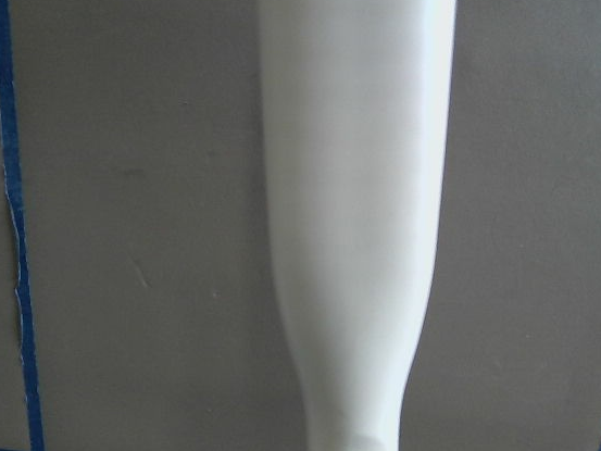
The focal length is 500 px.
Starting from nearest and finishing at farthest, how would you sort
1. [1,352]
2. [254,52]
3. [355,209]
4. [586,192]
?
[355,209] → [254,52] → [586,192] → [1,352]

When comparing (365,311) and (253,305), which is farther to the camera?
(253,305)

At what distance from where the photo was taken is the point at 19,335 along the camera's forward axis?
336mm

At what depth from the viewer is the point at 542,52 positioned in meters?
0.262

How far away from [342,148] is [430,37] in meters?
0.031

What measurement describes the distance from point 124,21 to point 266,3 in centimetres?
17.9

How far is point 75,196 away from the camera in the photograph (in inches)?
11.80

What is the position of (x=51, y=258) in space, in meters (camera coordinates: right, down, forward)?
(-0.156, 0.020, 0.315)

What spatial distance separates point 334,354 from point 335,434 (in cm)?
1.9

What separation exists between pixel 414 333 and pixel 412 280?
0.014 metres

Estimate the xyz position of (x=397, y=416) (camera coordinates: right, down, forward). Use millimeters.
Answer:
(23, 46, 121)

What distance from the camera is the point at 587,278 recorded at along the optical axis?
0.308 m

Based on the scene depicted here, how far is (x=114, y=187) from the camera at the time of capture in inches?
11.69

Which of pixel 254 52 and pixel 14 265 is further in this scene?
pixel 14 265

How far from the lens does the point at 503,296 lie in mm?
314

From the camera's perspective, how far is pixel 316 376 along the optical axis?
0.386ft

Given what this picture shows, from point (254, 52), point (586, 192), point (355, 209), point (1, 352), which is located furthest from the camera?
point (1, 352)

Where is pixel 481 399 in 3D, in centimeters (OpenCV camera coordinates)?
(12.4, 11.8, 34.2)

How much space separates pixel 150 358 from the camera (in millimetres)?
339

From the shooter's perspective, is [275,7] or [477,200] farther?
[477,200]

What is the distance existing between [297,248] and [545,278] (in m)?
0.246

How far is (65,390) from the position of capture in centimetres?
35.1

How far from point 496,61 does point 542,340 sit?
180mm
